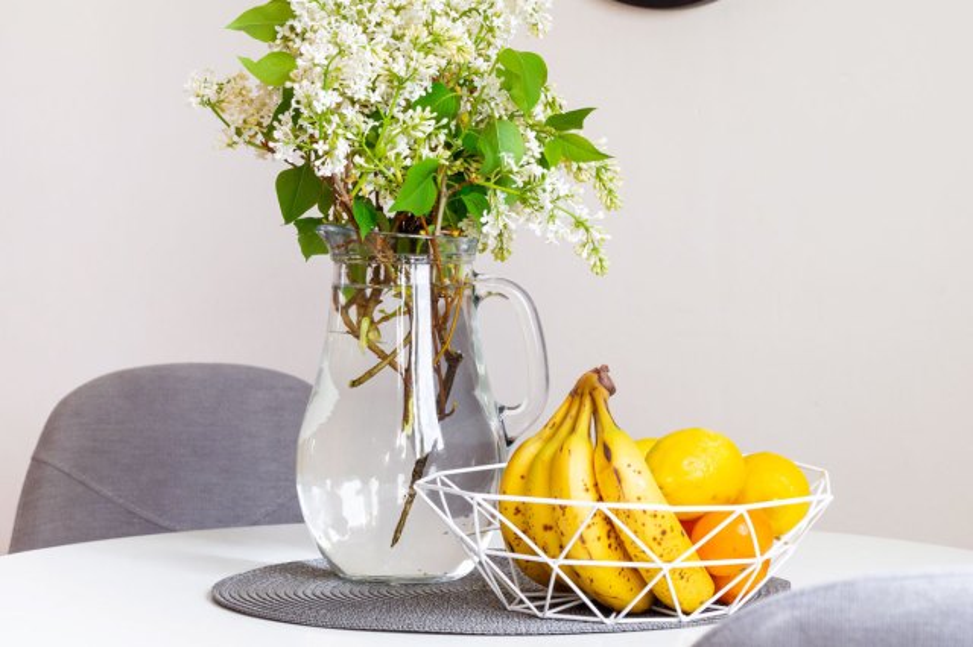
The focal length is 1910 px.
The clear glass vase is how far from the camera?
1.39 m.
depth of the banana bunch
1.25 m.
how far away is the yellow banana at (645, 524) from the camera in this shot
1.25 m.
Checking: how far is the white wire fruit basket at (560, 591) from my camera right now?
1.35 m.
Need depth of the gray woven placemat at (400, 606) from the camera.
1.32 m.
Quick one: depth of the point at (397, 145)?
1.39 m.
